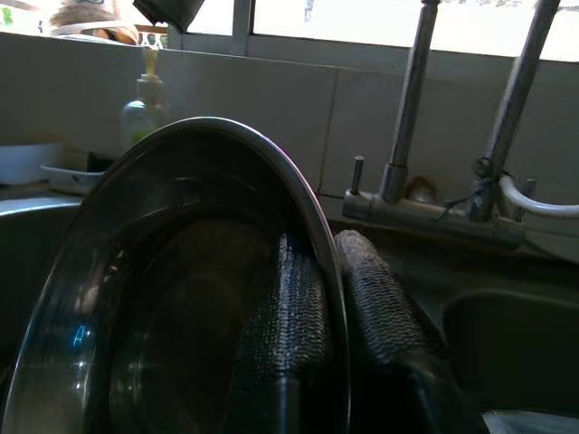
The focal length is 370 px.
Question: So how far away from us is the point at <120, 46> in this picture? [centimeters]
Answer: 48.5 cm

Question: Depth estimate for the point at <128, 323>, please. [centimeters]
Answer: 17.7 cm

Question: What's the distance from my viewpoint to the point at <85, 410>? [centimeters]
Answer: 16.3 cm

